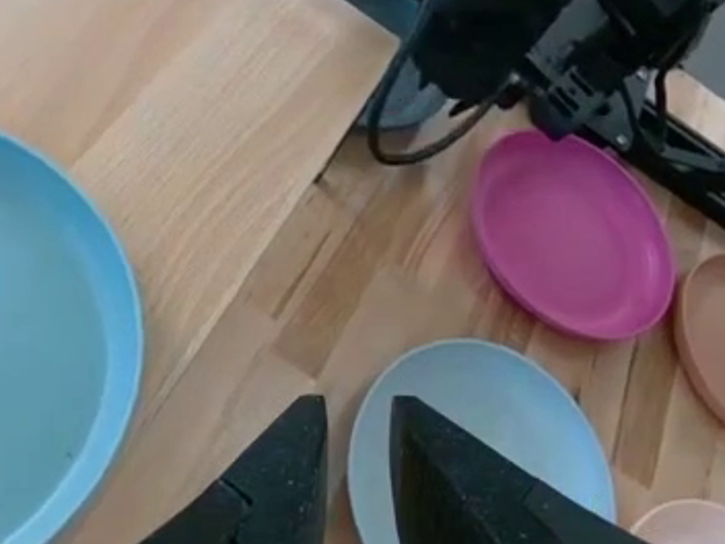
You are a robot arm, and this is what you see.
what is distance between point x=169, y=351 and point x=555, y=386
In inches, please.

Around 12.6 in.

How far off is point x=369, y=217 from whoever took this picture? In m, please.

Around 0.526 m.

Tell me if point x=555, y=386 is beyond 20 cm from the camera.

Yes.

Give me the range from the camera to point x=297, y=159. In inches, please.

Around 13.1 in.

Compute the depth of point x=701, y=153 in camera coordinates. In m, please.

Around 0.725 m.

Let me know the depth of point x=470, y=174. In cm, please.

Around 59.1 cm.

